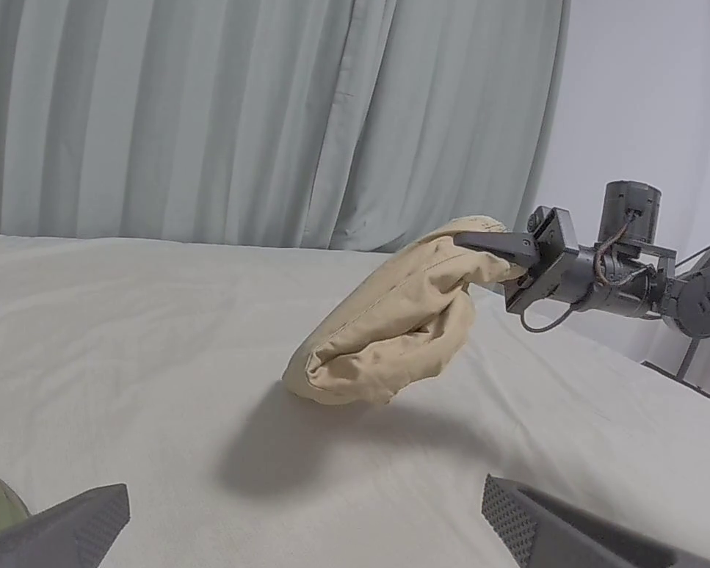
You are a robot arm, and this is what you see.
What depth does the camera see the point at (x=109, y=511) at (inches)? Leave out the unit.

2.8

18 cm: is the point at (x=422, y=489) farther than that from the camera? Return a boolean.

true

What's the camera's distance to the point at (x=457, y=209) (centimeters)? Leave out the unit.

178.3

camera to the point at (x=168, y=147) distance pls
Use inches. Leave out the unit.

38.3

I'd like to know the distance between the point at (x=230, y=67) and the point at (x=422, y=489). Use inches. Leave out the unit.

45.2

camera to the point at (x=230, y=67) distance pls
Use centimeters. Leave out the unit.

100.1

